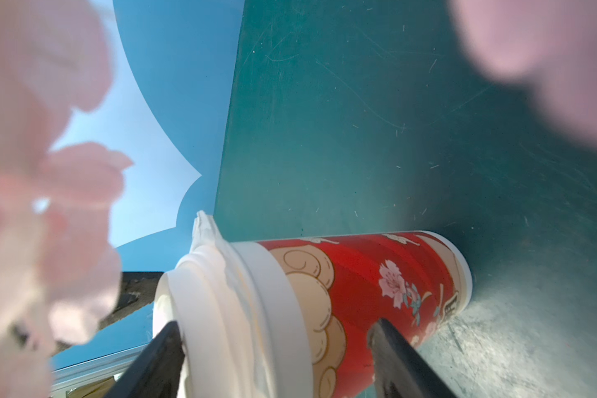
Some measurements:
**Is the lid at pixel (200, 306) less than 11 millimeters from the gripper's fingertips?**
no

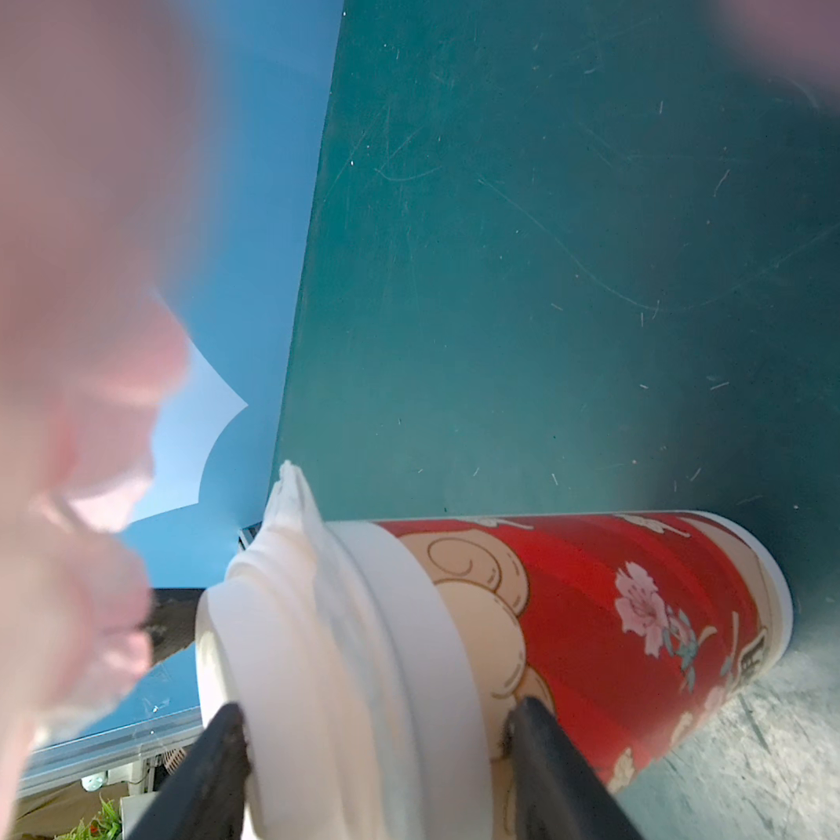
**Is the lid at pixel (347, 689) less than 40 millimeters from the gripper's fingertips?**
yes

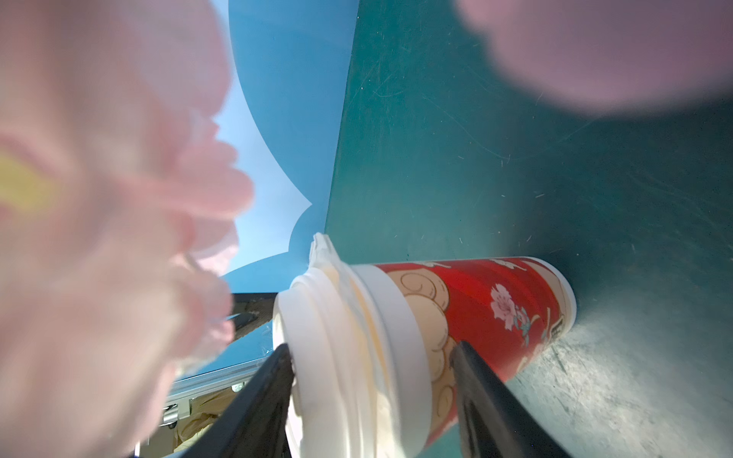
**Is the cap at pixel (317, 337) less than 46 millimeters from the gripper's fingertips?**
yes

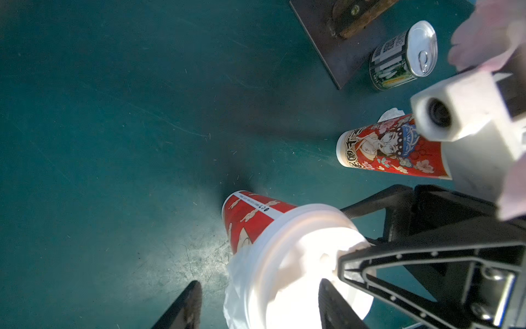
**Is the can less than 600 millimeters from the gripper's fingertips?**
yes

